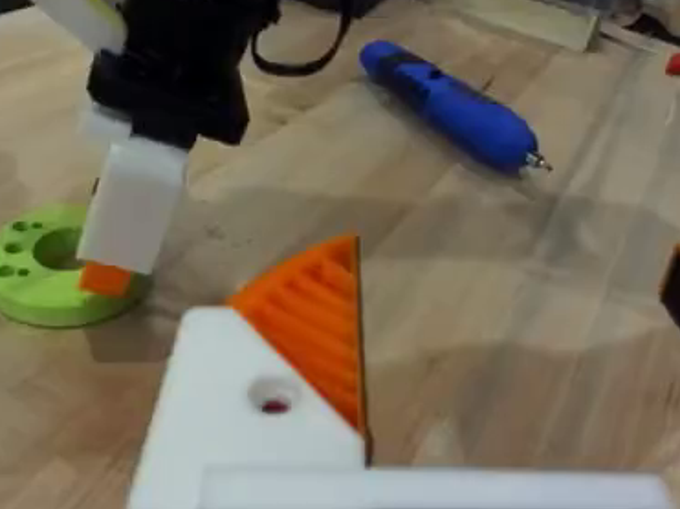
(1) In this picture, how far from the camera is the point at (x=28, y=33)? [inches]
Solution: The camera is 24.3 in from the point at (x=28, y=33).
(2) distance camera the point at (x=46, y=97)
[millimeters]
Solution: About 538 mm from the camera.
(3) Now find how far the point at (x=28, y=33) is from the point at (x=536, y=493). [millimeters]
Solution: ~652 mm
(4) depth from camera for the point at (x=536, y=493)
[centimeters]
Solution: Close to 10.2 cm.
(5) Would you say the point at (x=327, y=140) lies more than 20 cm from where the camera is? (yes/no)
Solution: yes
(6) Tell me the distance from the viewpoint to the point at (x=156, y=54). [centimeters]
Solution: Maybe 28.5 cm.
